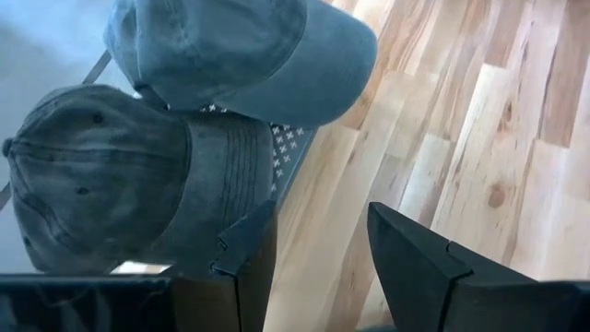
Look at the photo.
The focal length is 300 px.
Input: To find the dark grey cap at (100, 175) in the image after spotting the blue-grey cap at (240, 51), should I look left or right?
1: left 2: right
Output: 1
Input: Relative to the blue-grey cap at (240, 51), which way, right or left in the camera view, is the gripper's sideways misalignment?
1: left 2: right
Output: 2
